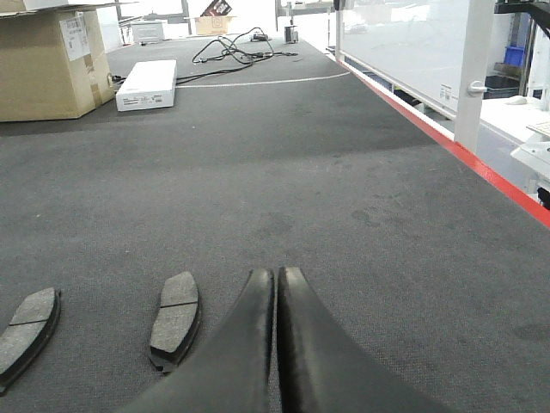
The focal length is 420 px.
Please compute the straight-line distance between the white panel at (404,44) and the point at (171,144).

61.4 centimetres

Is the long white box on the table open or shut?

shut

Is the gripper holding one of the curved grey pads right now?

No, there's nothing held in the gripper.

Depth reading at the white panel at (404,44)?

103.5 centimetres

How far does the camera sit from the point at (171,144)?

83.2 centimetres

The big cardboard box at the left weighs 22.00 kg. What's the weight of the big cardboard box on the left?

The big cardboard box on the left weighs 22.00 kg.

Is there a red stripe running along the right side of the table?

Yes, a red stripe runs along the right edge.

